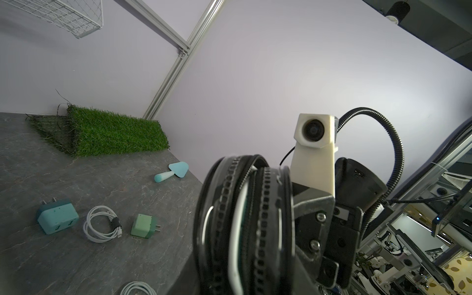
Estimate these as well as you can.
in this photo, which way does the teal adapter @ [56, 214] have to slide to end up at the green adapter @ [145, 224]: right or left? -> right
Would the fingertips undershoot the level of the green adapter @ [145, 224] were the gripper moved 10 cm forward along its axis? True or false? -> true
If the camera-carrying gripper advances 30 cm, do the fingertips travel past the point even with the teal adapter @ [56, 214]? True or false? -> true
